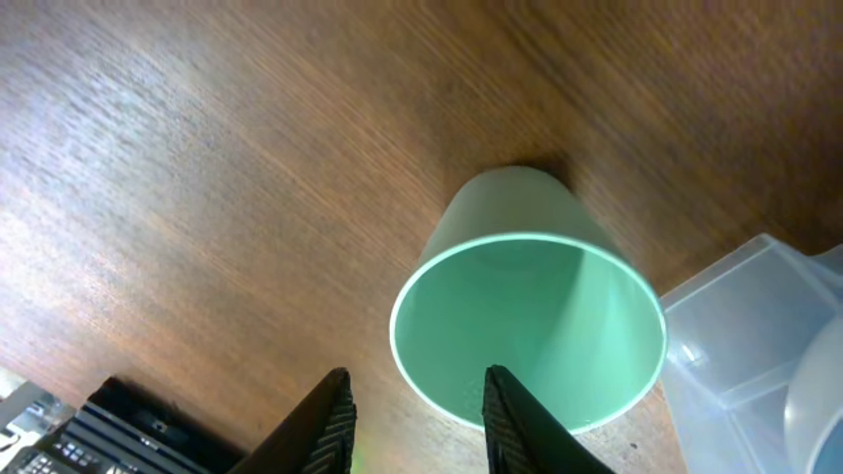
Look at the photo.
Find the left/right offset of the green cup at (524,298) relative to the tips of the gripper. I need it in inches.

Approximately 1.7 inches right.

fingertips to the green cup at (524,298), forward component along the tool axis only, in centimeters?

8.2 centimeters in the pointing direction.

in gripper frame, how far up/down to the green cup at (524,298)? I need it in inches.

Move the gripper 1.2 inches down.

